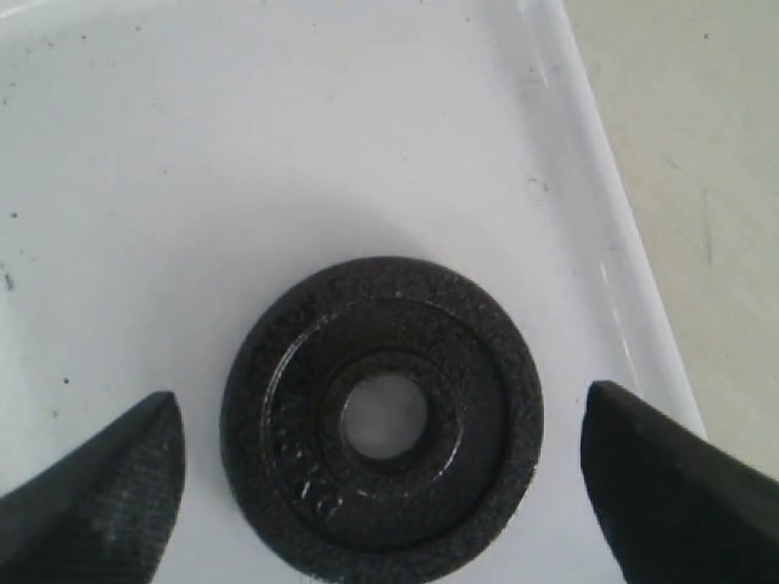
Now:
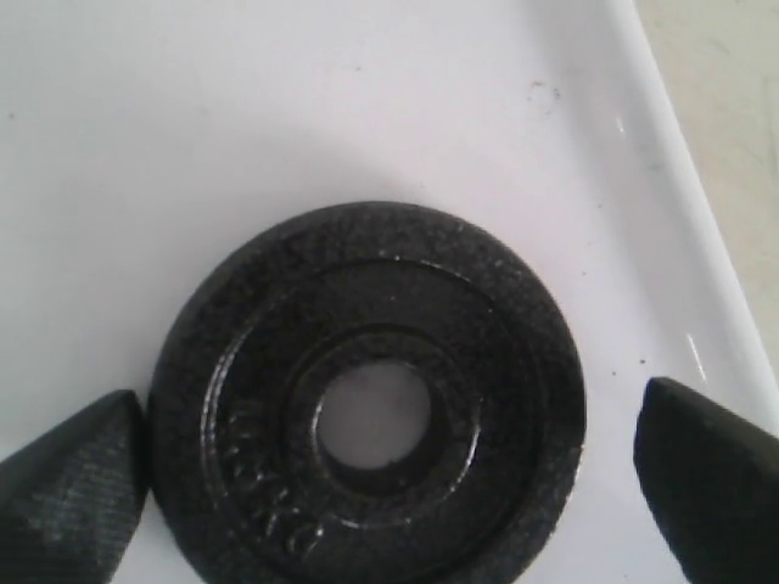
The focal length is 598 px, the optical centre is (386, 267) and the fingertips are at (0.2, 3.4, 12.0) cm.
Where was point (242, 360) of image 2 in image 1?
[293, 366]
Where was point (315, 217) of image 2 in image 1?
[352, 265]
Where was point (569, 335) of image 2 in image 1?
[531, 361]
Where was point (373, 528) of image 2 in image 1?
[379, 500]
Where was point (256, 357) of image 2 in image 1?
[303, 364]
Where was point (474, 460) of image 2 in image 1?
[457, 454]
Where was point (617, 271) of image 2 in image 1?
[583, 322]
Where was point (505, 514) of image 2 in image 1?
[479, 497]
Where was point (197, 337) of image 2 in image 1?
[264, 346]
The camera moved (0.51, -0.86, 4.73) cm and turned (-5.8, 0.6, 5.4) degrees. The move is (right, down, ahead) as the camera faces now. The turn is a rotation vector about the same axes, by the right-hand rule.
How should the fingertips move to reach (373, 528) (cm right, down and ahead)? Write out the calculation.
In image 1: (379, 500)
Lens distortion: small
With the camera's turn undone = (379, 500) rotated by (5.8, -0.6, -5.4) degrees = (392, 433)
Parallax in y = 433 - 528 = -95 px
Pixels from centre = 433 - 267 = 166 px
Depth = (focal length * move down - pixels from centre * move ahead) / parallax = (598 * (-0.86) - 166 * 4.73) / (-95) = (-514.28 - 785.18) / (-95) = -1299.46 / (-95) = 13.7 cm
Right of the camera = (x - centre x) * depth / focal length = (373 - 386) * 13.7 / 598 = -0.3 cm
Down from the camera = (y - centre y) * depth / focal length = (528 - 267) * 13.7 / 598 = 6.0 cm
From the fingertips = (right, down, depth) - fingertips = (-0.3, 6.0, 13.7) - (0.2, 3.4, 12.0) = (-0.5, 2.6, 1.7) cm
Between the fingers? no
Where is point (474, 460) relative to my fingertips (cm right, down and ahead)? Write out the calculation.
In image 1: (457, 454)
Lens distortion: small
With the camera's turn undone = (457, 454) rotated by (5.8, -0.6, -5.4) degrees = (463, 382)
Parallax in y = 382 - 460 = -78 px
Pixels from centre = 382 - 267 = 115 px
Depth = (focal length * move down - pixels from centre * move ahead) / parallax = (598 * (-0.86) - 115 * 4.73) / (-78) = (-514.28 - 543.95) / (-78) = -1058.23 / (-78) = 13.6 cm
Right of the camera = (x - centre x) * depth / focal length = (474 - 386) * 13.6 / 598 = 2.0 cm
Down from the camera = (y - centre y) * depth / focal length = (460 - 267) * 13.6 / 598 = 4.4 cm
From the fingertips = (right, down, depth) - fingertips = (2.0, 4.4, 13.6) - (0.2, 3.4, 12.0) = (1.8, 1.0, 1.6) cm
Between the fingers? maybe
